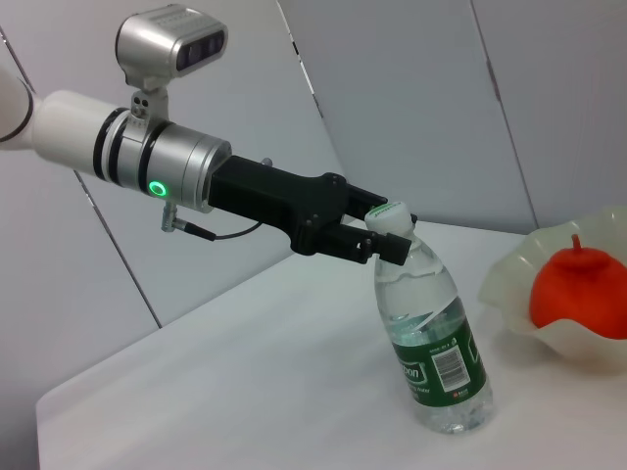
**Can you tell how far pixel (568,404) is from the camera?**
17.0 in

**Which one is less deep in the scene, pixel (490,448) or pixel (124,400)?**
pixel (490,448)

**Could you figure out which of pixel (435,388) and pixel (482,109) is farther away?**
pixel (482,109)

